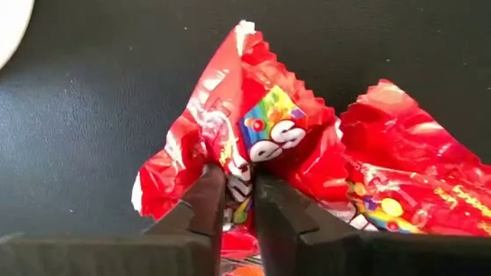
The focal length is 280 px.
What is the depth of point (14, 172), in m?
0.122
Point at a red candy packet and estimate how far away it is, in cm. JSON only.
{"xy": [419, 178], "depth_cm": 8.7}
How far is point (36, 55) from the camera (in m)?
0.110
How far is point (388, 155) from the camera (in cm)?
9.1
